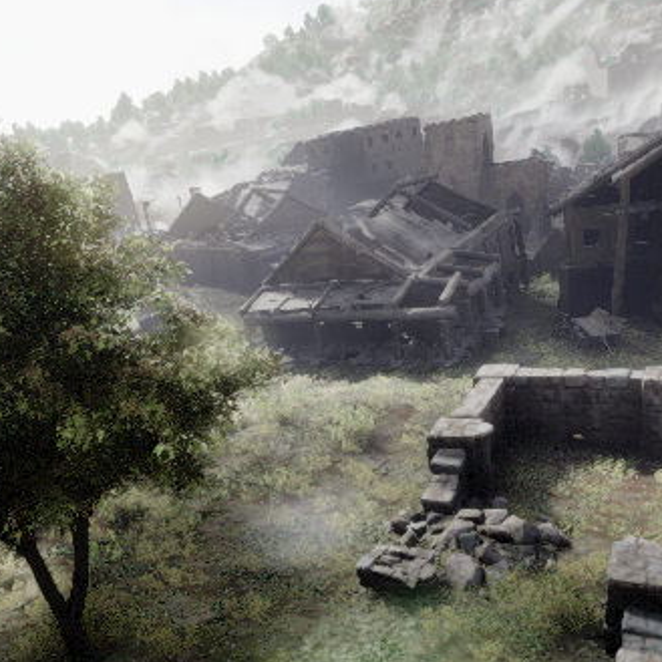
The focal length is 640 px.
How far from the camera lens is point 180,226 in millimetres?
58555

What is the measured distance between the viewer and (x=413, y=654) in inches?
474

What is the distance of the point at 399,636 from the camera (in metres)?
12.5

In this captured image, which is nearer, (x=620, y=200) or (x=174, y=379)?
(x=174, y=379)

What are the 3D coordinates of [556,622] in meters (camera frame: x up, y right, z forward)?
(-5.83, 4.42, 12.62)

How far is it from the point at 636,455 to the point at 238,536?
12.6 metres

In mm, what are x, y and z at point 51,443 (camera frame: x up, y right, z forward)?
(-1633, -4056, 8770)

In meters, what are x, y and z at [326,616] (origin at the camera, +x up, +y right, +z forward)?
(-6.14, -0.10, 13.11)

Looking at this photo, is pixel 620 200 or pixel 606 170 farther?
pixel 606 170

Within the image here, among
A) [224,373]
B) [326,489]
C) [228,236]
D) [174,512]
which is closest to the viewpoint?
[224,373]

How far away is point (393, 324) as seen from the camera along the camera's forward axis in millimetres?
30725

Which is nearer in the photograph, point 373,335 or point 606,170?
point 373,335

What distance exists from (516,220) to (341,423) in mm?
27285

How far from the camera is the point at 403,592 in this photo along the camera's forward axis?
13710 millimetres

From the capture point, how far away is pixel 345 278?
33962 mm

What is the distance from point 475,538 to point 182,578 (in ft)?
23.7

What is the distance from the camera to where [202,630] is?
12835 mm

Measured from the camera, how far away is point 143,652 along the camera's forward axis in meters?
12.2

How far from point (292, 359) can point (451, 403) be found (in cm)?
1092

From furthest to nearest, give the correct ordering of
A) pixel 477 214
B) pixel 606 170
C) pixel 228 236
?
pixel 228 236
pixel 477 214
pixel 606 170

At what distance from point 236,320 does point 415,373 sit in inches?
620

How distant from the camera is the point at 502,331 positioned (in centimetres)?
3559

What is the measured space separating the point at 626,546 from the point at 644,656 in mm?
2969
